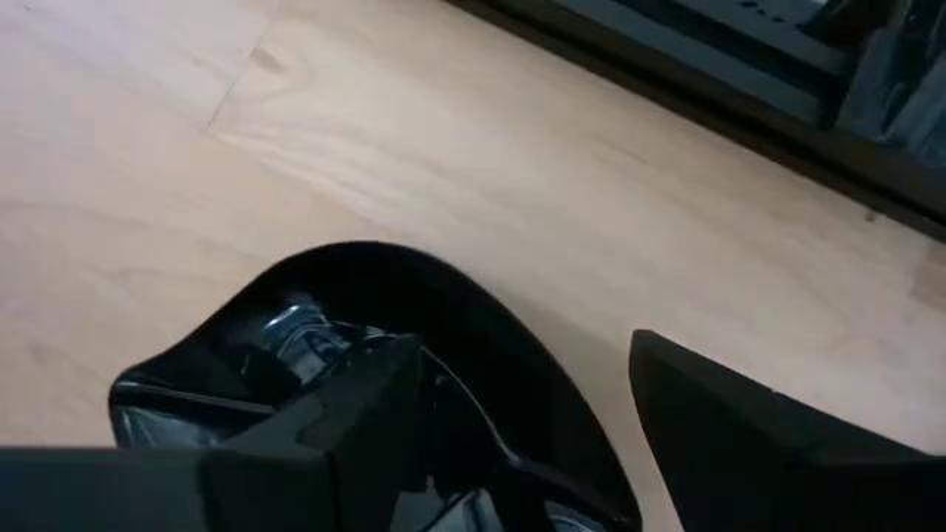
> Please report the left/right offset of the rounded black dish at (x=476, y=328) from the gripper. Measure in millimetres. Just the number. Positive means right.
-10
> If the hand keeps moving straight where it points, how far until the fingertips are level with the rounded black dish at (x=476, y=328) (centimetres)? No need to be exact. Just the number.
1
